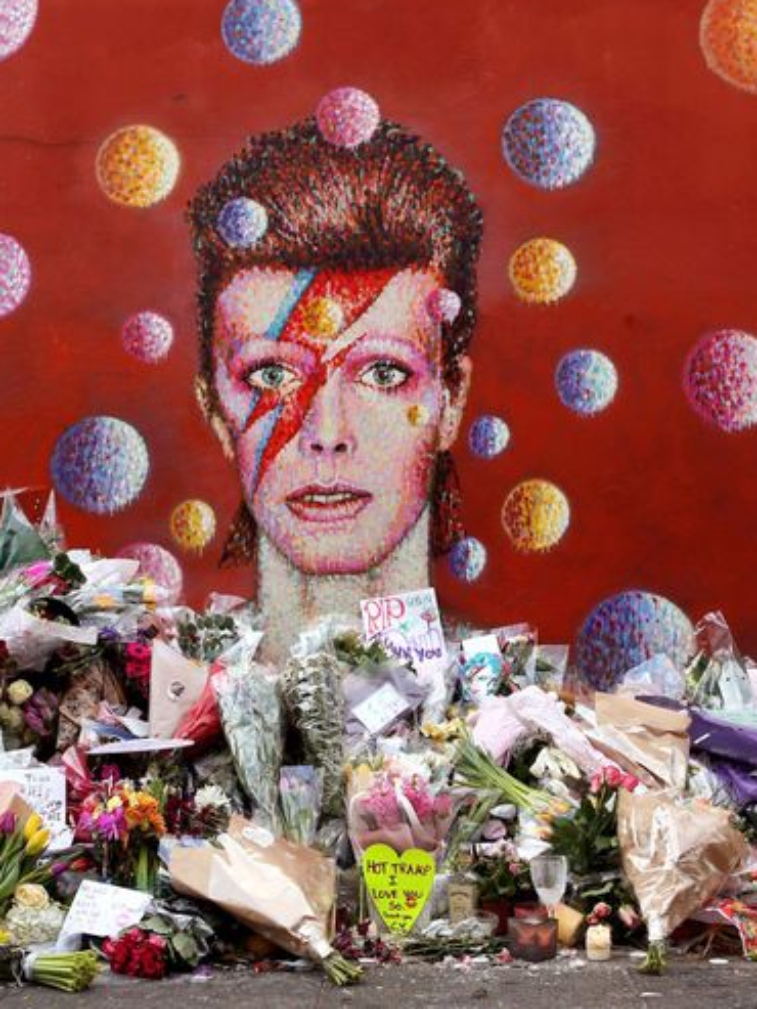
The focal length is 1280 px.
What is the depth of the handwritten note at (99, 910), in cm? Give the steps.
Edges: (67, 910), (149, 910)
Physical size: about 27.9 cm
Size in the image = 149 - 67 = 82 px
Depth = focal length * physical size / size in the image = 1280 * 27.9 / 82 = 435.5 cm
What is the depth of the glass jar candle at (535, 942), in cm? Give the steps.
Edges: (508, 939), (556, 939)
Physical size: about 16.3 cm
Size in the image = 556 - 508 = 48 px
Depth = focal length * physical size / size in the image = 1280 * 16.3 / 48 = 434.7 cm
